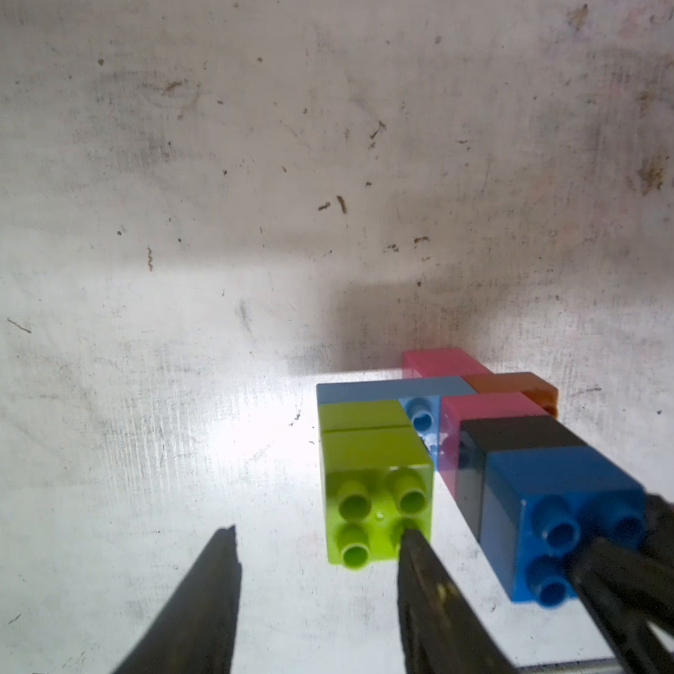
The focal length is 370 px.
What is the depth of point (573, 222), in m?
0.189
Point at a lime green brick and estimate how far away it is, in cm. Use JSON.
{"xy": [374, 464], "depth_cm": 11.2}
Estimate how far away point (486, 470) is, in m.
0.112
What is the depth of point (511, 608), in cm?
24.6
